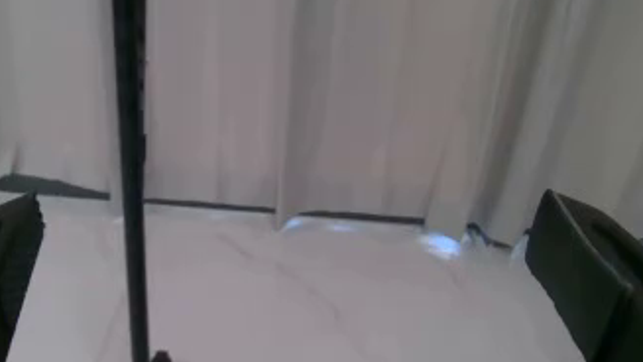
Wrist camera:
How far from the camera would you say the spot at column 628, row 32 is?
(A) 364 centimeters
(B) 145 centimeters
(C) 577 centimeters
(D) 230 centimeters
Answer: B
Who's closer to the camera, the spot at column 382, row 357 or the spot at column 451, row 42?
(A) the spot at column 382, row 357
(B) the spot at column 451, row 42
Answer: A
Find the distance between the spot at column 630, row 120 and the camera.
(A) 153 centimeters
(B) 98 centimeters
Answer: A
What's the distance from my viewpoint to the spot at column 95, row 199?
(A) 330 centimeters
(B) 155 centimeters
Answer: B
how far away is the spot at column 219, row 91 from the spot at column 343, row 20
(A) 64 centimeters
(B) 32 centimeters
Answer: B
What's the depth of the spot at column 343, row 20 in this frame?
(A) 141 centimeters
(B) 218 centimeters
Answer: A
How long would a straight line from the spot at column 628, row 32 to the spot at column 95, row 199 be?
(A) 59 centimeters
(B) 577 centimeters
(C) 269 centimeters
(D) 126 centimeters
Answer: D
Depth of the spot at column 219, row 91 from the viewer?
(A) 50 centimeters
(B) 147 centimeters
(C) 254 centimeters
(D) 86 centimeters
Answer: B
